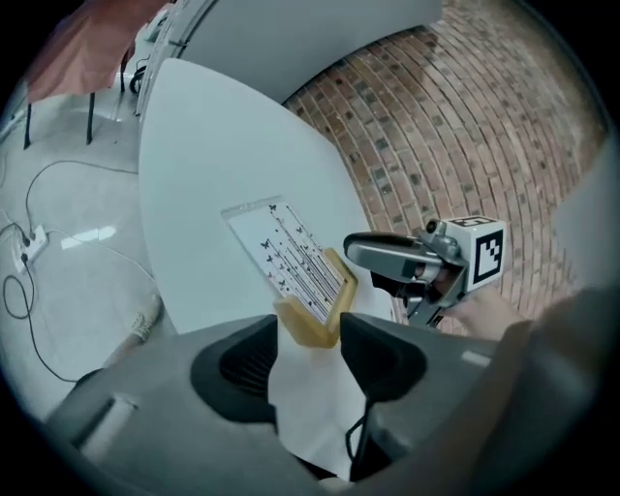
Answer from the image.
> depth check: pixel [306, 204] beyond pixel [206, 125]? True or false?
true
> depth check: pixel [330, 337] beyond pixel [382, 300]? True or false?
false
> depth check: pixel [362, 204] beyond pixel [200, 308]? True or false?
true
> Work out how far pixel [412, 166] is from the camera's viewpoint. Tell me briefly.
Estimated at 17.0 inches.
